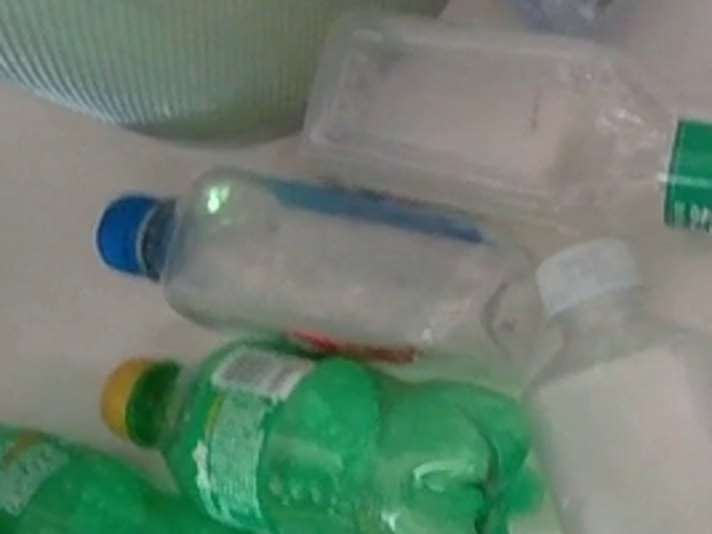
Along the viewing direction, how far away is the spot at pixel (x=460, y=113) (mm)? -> 320 millimetres
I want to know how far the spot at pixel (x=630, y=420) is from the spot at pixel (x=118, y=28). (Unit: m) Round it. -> 0.18 metres
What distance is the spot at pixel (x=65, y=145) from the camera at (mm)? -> 462 millimetres
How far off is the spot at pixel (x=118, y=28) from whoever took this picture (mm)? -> 307 millimetres
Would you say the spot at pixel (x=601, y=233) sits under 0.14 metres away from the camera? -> no
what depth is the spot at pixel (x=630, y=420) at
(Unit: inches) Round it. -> 11 inches
